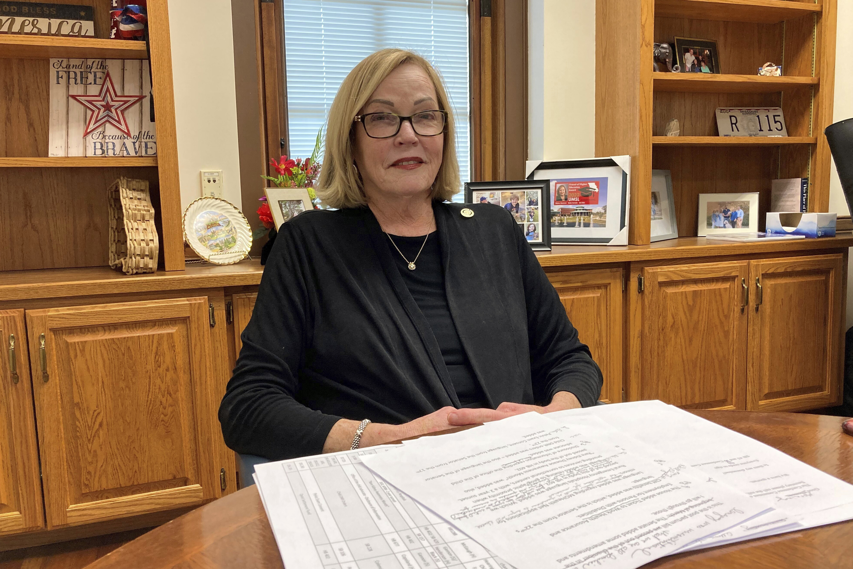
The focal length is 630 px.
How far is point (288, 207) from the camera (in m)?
2.11
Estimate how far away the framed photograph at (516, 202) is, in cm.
233.0
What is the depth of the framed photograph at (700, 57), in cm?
279.1
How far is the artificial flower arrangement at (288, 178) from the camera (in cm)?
221.9
